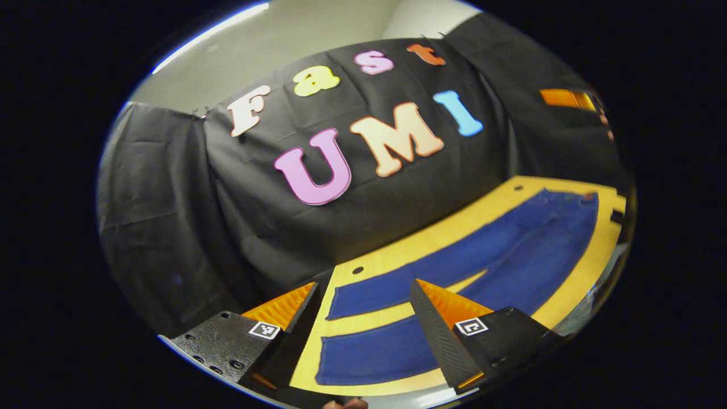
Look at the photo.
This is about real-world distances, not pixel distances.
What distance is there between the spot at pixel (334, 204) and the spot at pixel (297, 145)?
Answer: 13.9 inches.
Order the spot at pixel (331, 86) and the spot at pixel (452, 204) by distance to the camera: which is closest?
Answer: The spot at pixel (331, 86).
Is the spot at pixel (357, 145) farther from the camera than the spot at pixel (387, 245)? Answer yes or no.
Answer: No.
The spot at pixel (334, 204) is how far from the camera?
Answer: 32.1 inches.
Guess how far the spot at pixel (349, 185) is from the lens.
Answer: 31.7 inches.
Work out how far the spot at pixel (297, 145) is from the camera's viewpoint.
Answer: 28.9 inches.
